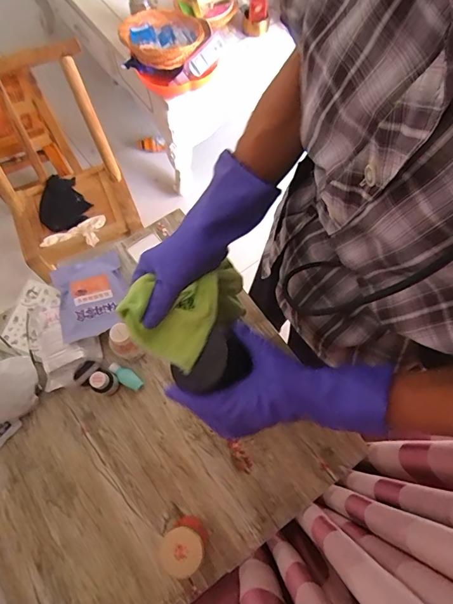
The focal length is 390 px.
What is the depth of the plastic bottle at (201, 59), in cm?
112.7
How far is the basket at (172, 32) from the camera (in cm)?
113.2
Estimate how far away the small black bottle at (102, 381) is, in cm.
77.3
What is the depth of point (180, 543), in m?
0.637
